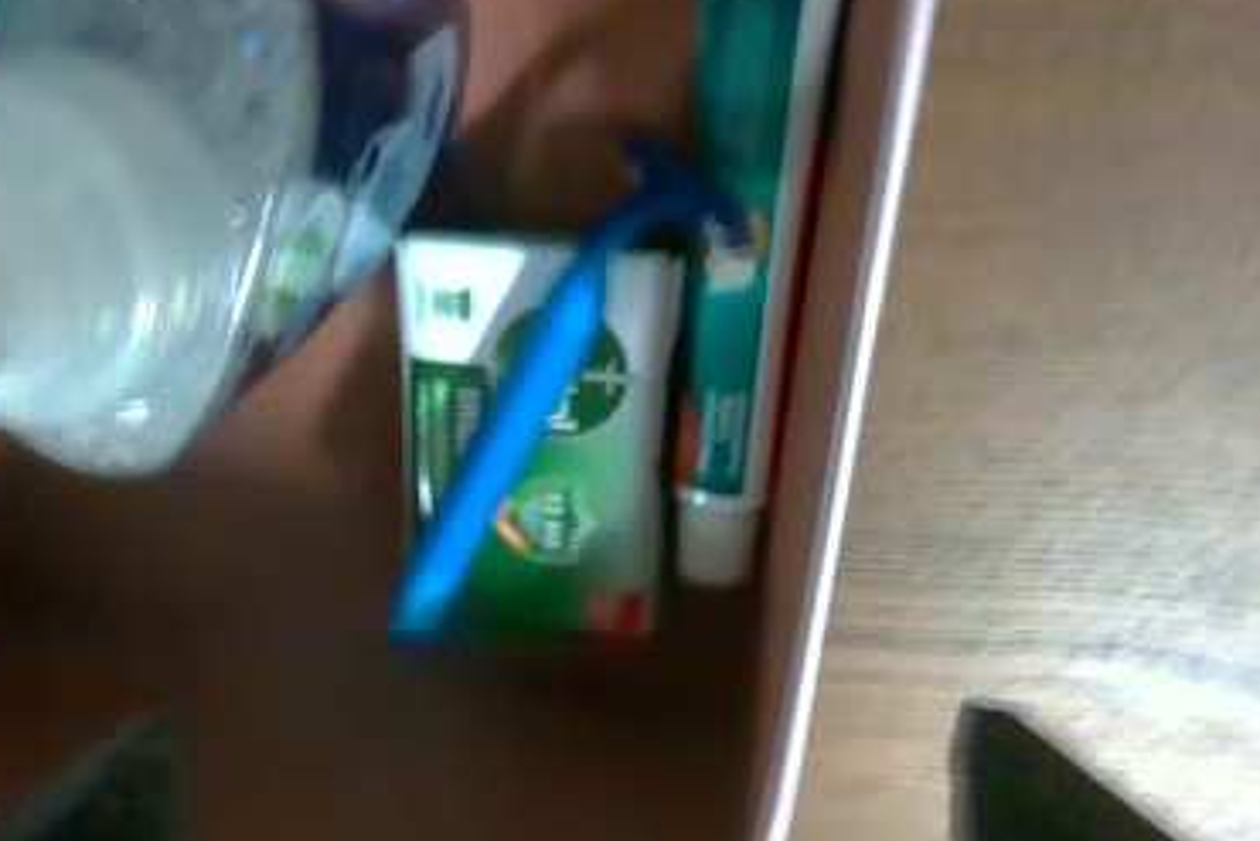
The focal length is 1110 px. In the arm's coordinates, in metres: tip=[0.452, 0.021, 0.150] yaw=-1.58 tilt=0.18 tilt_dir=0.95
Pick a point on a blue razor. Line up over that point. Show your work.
Blue razor: at (556, 345)
Where the gripper would land: (641, 335)
Offset right in the picture ≈ -0.016 m
Offset up in the picture ≈ -0.001 m
Picture right, in the arm's axes = (cos(yaw), sin(yaw)) = (cos(-1.58), sin(-1.58)) = (-0.009, -1.000)
Picture up, in the arm's axes = (-sin(yaw), cos(yaw)) = (1.000, -0.009)
Move = offset right * picture right + offset up * picture up = -0.016 * (-0.009, -1.000) + (-0.001) * (1.000, -0.009) = (-0.001, 0.016) m
Target = tip + move = (0.452, 0.021) + (-0.001, 0.016) = (0.451, 0.037) m
Distance to move = sqrt((-0.001)^2 + 0.016^2) = 0.016 m
Lined up before moving (within 0.02 m)? 0.016 < 0.02, so yes
